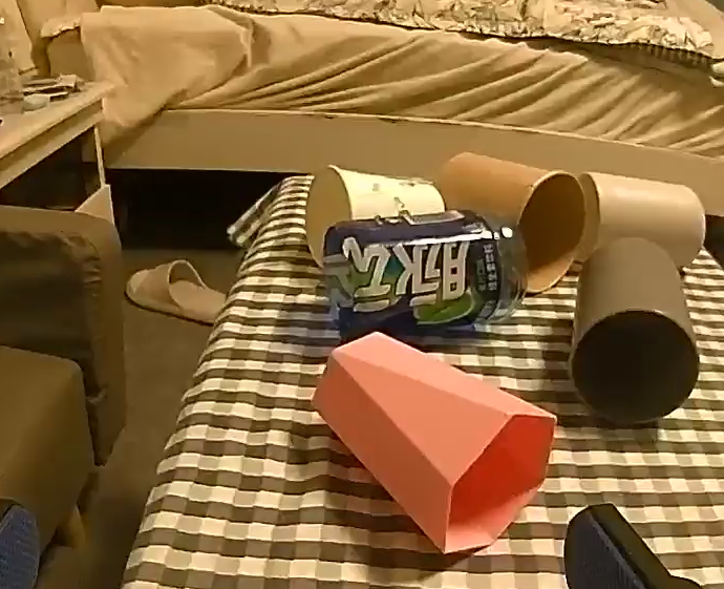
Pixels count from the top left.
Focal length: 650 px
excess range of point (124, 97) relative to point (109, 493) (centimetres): 44
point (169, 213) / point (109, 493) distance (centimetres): 99
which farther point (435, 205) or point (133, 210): point (133, 210)
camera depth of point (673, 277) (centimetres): 35
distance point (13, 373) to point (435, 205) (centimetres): 50
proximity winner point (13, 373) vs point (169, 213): point (13, 373)
